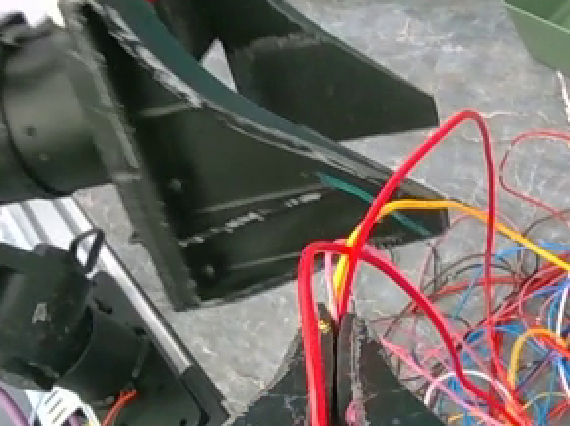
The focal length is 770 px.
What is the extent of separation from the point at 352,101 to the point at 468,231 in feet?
0.746

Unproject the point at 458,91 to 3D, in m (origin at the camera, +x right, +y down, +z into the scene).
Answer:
(0.131, -0.091, 0.574)

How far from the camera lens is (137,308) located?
0.634 metres

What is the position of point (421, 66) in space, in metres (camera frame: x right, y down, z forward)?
(0.109, -0.116, 0.607)

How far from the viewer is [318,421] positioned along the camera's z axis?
92 millimetres

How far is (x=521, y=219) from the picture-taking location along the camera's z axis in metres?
0.491

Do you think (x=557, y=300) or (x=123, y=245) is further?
(x=123, y=245)

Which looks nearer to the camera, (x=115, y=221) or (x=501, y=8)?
(x=501, y=8)

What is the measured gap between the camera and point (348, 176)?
225mm

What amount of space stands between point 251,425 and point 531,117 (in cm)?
47.8

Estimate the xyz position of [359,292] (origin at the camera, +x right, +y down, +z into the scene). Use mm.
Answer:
(53, 55, 532)

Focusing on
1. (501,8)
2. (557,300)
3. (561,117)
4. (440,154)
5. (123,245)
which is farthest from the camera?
(123,245)

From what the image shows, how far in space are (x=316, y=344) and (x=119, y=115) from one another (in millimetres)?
110

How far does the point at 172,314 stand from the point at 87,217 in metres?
0.174

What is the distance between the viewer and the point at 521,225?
488 millimetres

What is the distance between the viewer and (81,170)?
26.8cm

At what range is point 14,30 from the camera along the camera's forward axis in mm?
271

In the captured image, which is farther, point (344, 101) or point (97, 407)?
point (97, 407)

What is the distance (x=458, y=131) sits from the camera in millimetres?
554

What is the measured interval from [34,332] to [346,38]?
35.6cm

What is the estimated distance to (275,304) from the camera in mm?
568

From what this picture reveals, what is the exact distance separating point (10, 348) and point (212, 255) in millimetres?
298

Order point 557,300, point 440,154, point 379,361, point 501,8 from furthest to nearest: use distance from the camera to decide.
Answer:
point 501,8 → point 440,154 → point 557,300 → point 379,361
